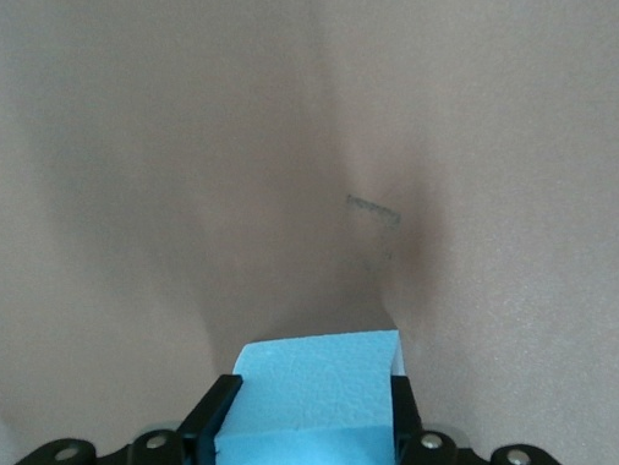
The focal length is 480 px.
Let me check the distance from the spot at pixel (525,313) to the spot at pixel (295,359). (in cm) Just the number. 8.3
Tell me the distance from the camera to the spot at pixel (525,313). (in cm) Just the number. 16.3
How far does the camera sit from the spot at pixel (541,260) in cm? Just the number. 15.8
How far is the spot at pixel (372,37) away from the spot at pixel (541,260) in cm? Just the number. 9.4
